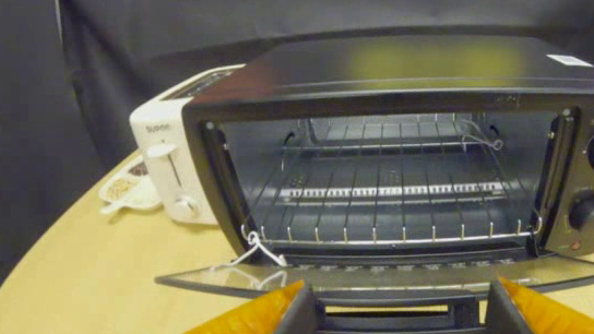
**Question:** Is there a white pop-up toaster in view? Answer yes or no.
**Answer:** yes

